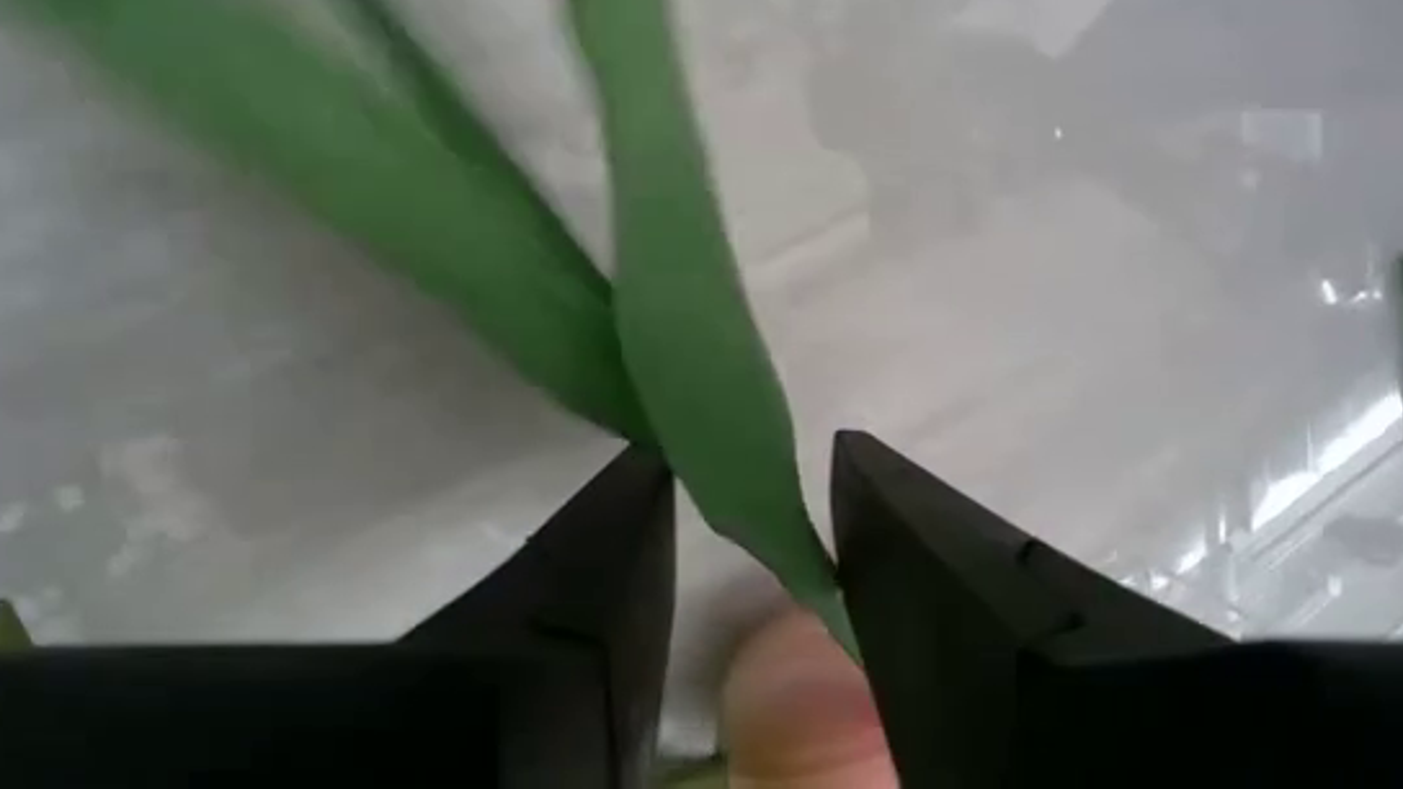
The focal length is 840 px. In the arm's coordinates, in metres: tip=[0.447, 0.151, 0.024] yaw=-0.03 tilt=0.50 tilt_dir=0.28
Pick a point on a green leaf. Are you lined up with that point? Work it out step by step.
Green leaf: at (658, 364)
Going straight down, the gripper lands at: (684, 428)
Error right in the image ~ -0.006 m
Error up in the image ~ 0.012 m
Image right, in the arm's axes = (cos(yaw), sin(yaw)) = (cos(-0.03), sin(-0.03)) = (1.000, -0.030)
Image up, in the arm's axes = (-sin(yaw), cos(yaw)) = (0.030, 1.000)
Move = error right * image right + error up * image up = -0.006 * (1.000, -0.030) + 0.012 * (0.030, 1.000) = (-0.006, 0.012) m
Goal = tip + move = (0.447, 0.151) + (-0.006, 0.012) = (0.441, 0.163) m
Distance to move = sqrt((-0.006)**2 + 0.012**2) = 0.013 m
Lined up (within 0.02 m)? 0.013 < 0.02, so yes
